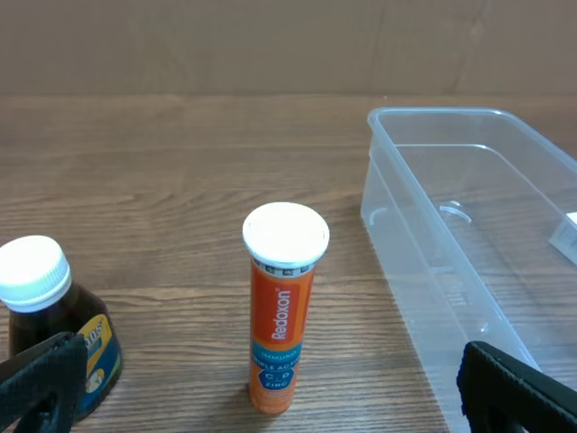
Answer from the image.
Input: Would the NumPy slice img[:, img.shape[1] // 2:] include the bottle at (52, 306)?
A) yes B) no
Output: B
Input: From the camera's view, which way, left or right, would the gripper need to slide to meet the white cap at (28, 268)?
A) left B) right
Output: A
